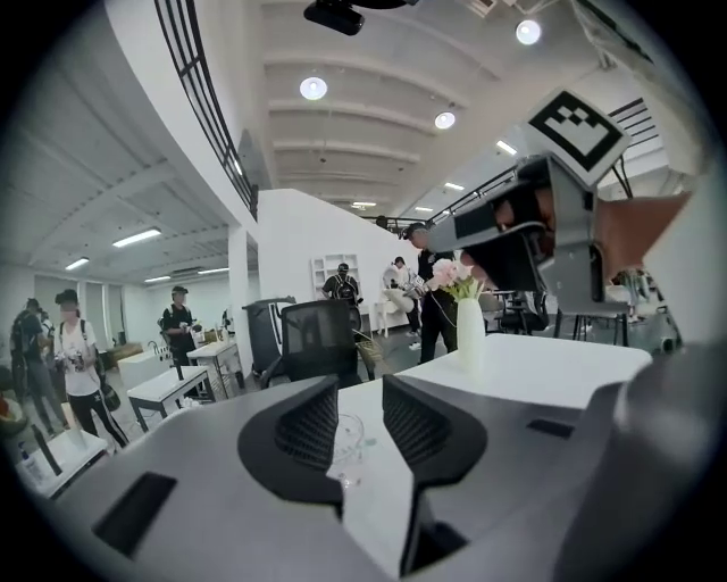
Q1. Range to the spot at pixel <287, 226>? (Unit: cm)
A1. About 359.6cm.

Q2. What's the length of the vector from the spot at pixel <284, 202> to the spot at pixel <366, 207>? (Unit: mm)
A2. It's about 6401mm.

